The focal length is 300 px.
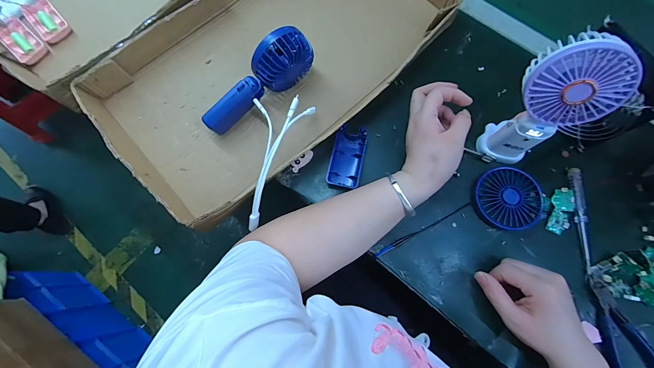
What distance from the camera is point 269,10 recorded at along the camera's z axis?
19.21 inches

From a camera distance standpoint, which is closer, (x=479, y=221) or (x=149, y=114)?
(x=479, y=221)

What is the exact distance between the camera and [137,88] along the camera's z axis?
0.461m

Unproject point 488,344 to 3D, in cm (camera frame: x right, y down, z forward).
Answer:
(20.1, 20.0, 36.9)

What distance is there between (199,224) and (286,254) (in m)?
0.114

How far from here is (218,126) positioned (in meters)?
0.424

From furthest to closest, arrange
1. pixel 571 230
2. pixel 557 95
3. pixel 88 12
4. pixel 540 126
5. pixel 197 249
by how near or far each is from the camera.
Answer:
pixel 197 249, pixel 88 12, pixel 571 230, pixel 540 126, pixel 557 95

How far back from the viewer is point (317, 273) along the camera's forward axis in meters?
0.357

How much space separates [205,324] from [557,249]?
1.422ft

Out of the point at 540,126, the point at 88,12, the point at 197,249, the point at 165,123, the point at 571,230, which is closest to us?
the point at 540,126

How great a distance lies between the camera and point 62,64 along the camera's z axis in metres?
0.492

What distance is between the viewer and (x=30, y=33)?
0.487 m

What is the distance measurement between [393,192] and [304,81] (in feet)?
0.766

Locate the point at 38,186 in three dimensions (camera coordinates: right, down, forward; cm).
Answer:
(-112.5, 1.1, 115.8)

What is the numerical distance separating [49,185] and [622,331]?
5.504 ft

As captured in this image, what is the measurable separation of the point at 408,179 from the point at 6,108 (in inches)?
57.75

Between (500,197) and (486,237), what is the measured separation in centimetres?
5.7

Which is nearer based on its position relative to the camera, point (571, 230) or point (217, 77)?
point (571, 230)

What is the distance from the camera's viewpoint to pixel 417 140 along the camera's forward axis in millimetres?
348

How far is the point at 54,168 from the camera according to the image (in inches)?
47.64

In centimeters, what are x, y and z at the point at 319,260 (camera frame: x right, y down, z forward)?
(-0.9, 9.2, 35.8)

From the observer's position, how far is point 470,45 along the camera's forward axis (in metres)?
0.476

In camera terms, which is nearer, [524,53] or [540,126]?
[540,126]
